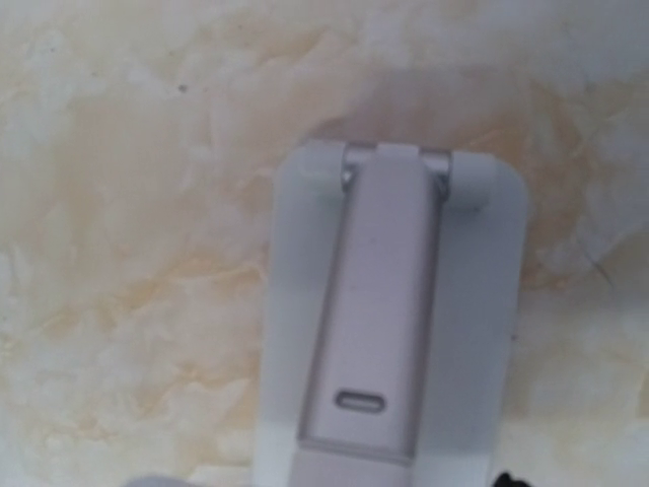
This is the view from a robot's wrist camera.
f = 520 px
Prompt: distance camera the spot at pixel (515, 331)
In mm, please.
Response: About 135 mm

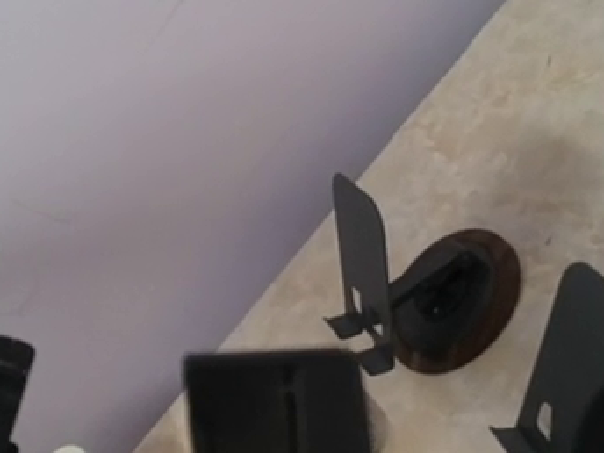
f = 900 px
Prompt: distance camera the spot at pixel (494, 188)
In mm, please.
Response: About 552 mm

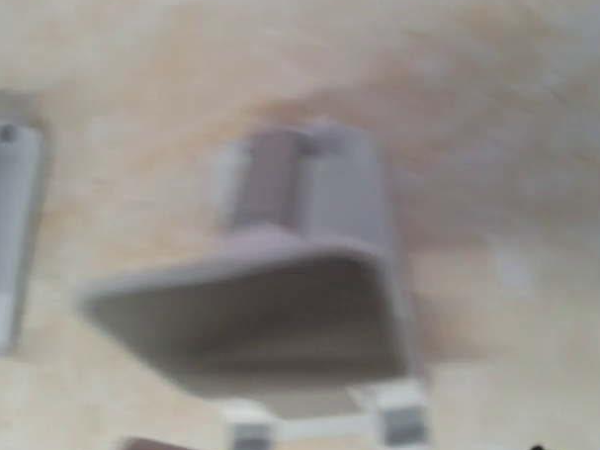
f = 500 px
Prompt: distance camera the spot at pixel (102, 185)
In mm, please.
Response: About 214 mm

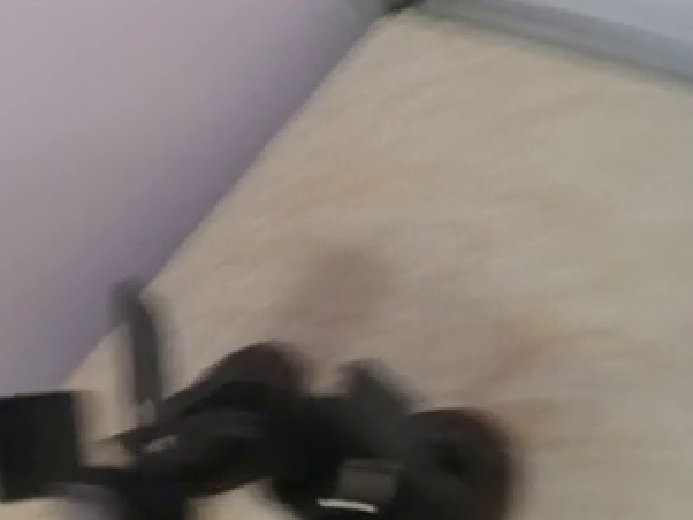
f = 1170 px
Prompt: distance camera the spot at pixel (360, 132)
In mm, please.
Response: About 749 mm

